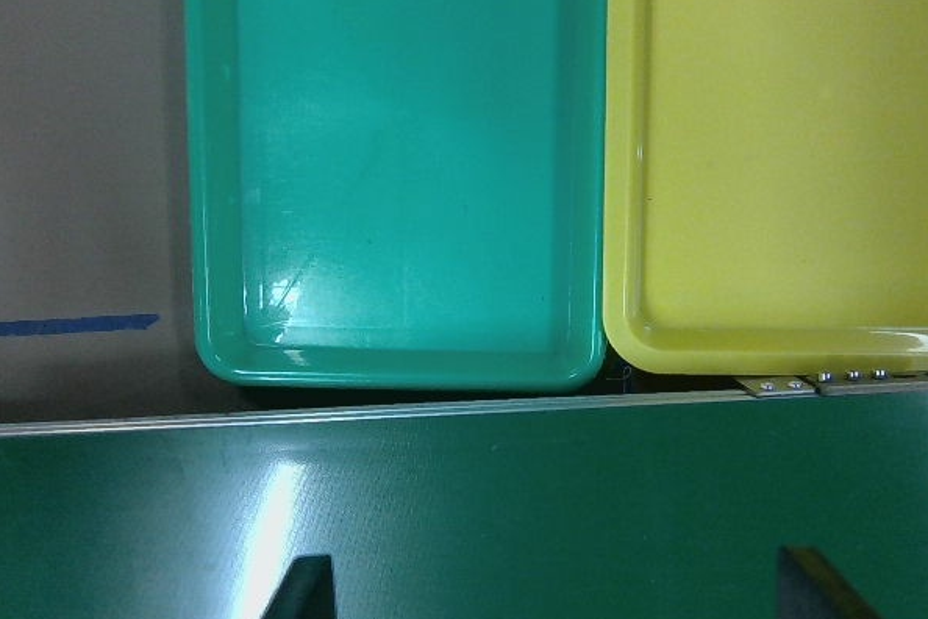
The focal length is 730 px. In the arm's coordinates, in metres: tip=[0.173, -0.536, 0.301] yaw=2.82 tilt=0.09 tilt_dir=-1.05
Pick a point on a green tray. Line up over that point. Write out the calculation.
Green tray: pixel (397, 85)
Spot straight below the gripper: (549, 375)
Error right in the picture: about -0.089 m
Error up in the picture: about 0.180 m
Picture right, in the arm's axes = (cos(yaw), sin(yaw)) = (cos(2.82), sin(2.82)) = (-0.949, 0.316)
Picture up, in the arm's axes = (-sin(yaw), cos(yaw)) = (-0.316, -0.949)
Move = error right * picture right + error up * picture up = -0.089 * (-0.949, 0.316) + 0.180 * (-0.316, -0.949) = (0.028, -0.199) m
New position = tip + move = (0.173, -0.536) + (0.028, -0.199) = (0.201, -0.735) m
Distance to move = sqrt(0.028^2 + (-0.199)^2) = 0.201 m
Lined up before the move (within 0.02 m)? 0.201 >= 0.02, so no
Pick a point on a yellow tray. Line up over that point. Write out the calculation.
Yellow tray: pixel (800, 168)
Spot straight below the gripper: (549, 375)
Error right in the picture: about 0.155 m
Error up in the picture: about 0.121 m
Picture right, in the arm's axes = (cos(yaw), sin(yaw)) = (cos(2.82), sin(2.82)) = (-0.949, 0.316)
Picture up, in the arm's axes = (-sin(yaw), cos(yaw)) = (-0.316, -0.949)
Move = error right * picture right + error up * picture up = 0.155 * (-0.949, 0.316) + 0.121 * (-0.316, -0.949) = (-0.185, -0.066) m
New position = tip + move = (0.173, -0.536) + (-0.185, -0.066) = (-0.012, -0.602) m
Distance to move = sqrt((-0.185)^2 + (-0.066)^2) = 0.196 m
Lined up before the move (within 0.02 m)? 0.196 >= 0.02, so no
